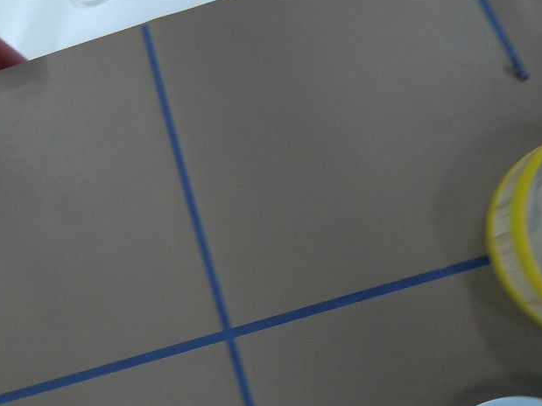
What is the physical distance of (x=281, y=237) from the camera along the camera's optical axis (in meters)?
0.447

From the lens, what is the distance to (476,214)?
0.428 metres

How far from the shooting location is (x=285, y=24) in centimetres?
50.0

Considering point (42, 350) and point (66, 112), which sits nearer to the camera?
point (42, 350)

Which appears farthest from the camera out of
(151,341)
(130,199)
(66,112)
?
(66,112)

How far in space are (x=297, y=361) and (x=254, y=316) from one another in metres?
0.064

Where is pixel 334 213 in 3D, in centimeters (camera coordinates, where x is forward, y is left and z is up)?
(44.6, -7.0, -1.1)

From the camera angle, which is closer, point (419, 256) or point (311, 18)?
point (419, 256)

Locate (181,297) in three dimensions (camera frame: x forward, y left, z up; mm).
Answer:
(446, 98, -104)

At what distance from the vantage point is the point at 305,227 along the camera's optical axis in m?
0.447

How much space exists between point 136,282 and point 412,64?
40.2 cm

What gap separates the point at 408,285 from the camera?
42.2 centimetres

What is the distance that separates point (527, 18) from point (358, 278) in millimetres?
358

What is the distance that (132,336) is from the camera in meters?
0.444

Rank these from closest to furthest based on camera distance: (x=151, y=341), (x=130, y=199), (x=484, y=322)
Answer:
(x=484, y=322) → (x=151, y=341) → (x=130, y=199)

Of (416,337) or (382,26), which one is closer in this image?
(416,337)

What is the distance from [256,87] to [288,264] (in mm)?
213

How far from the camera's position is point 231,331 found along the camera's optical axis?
433 mm

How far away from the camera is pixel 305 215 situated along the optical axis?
1.474 ft

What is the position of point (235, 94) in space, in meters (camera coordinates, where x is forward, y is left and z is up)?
(0.489, 0.042, 0.130)

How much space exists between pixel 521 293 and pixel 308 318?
0.205 metres

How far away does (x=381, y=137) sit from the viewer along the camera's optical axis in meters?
0.457

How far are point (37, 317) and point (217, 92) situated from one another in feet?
1.094
